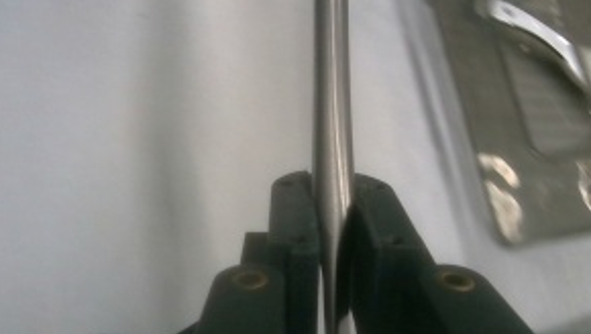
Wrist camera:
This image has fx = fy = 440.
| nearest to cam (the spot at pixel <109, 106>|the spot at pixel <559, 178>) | The spot at pixel <109, 106>. |
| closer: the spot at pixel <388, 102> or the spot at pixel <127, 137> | The spot at pixel <127, 137>. |
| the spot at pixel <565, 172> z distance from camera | 18.3 cm. |
